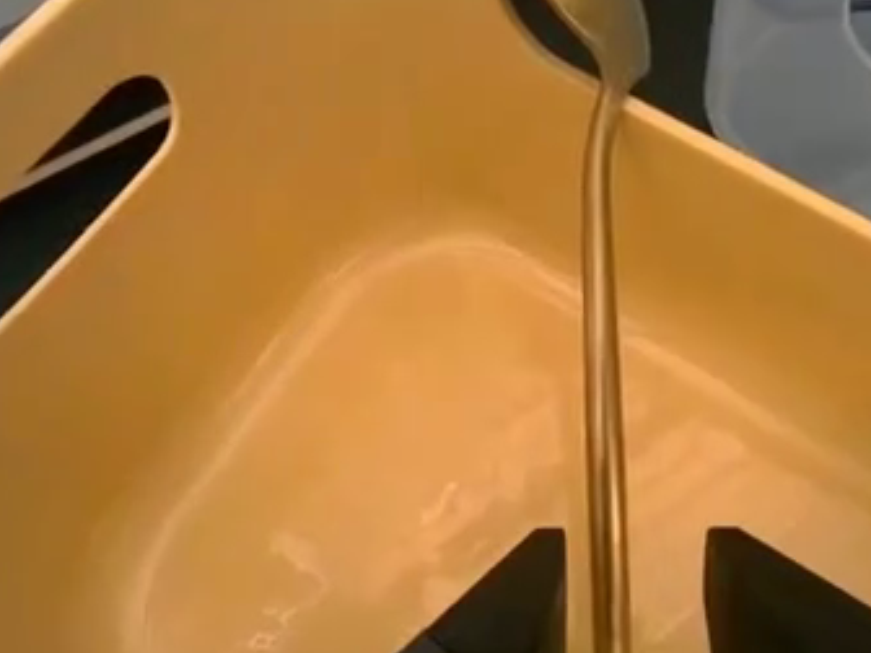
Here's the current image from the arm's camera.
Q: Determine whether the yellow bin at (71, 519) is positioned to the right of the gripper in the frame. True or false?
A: False
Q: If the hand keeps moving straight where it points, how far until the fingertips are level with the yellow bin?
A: 2.8 cm
